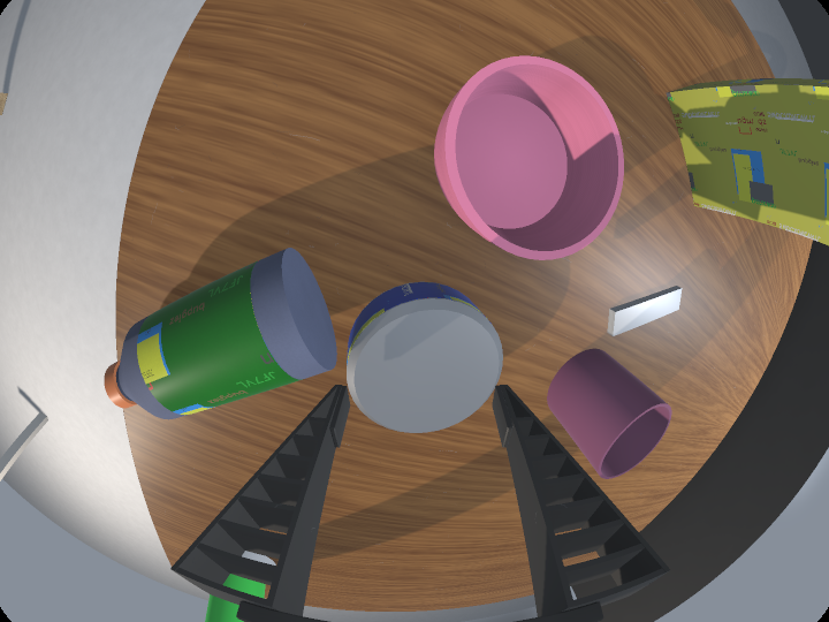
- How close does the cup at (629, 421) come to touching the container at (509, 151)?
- 103 mm
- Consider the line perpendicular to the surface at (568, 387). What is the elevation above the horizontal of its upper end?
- 0°
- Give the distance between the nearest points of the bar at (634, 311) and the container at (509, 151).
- 91 mm
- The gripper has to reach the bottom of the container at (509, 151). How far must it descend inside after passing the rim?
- 39 mm
